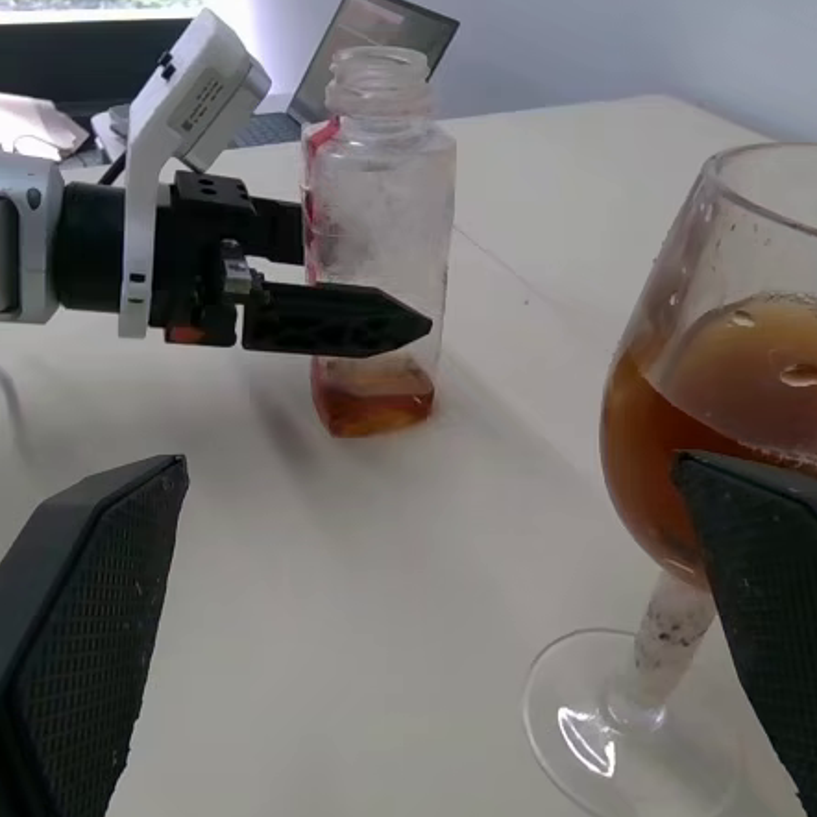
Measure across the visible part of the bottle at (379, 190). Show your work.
Actual size ≈ 16.1 cm
Opposite edges: (379, 47), (379, 431)
Size in pixels = 431 - 47 = 384 px
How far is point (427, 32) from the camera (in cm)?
97.7
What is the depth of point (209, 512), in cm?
30.1
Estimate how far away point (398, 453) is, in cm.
33.2
